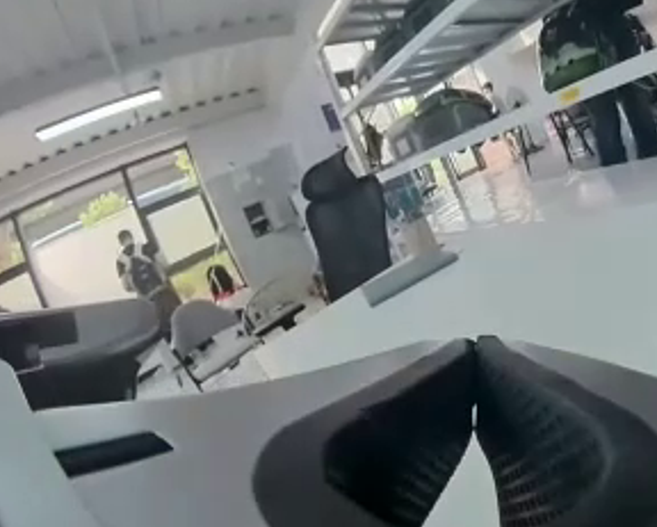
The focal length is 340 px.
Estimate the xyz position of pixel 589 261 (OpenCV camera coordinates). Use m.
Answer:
(0.414, 0.018, 0.464)

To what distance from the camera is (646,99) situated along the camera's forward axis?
1198 mm

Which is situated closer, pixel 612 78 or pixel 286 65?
pixel 612 78

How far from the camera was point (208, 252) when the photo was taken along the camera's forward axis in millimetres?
5987

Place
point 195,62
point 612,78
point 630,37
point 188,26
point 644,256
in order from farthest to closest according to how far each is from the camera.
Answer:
point 195,62, point 188,26, point 630,37, point 612,78, point 644,256

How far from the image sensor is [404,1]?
169.8 cm

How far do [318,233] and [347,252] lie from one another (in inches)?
8.27

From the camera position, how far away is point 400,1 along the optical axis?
169.1cm

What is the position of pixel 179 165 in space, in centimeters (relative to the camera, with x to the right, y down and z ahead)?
(-247.7, -145.3, 572.1)

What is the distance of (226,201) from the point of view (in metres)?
5.428

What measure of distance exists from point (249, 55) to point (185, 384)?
4042 mm

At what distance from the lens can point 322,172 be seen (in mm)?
1670

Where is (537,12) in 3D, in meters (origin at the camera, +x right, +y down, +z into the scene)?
(0.955, -1.231, 1.189)

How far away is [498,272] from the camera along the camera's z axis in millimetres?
635

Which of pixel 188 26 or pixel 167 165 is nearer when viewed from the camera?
pixel 188 26

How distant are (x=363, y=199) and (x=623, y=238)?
1172 mm

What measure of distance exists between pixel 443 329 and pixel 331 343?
0.285 meters

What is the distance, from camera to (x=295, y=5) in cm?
337.3

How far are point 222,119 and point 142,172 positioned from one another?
152.2 cm

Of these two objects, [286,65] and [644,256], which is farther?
[286,65]

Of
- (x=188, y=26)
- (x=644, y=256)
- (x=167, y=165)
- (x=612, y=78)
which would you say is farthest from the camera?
(x=167, y=165)

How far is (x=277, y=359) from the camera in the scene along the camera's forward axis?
82.9 cm

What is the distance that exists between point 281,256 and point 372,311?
494.3 centimetres
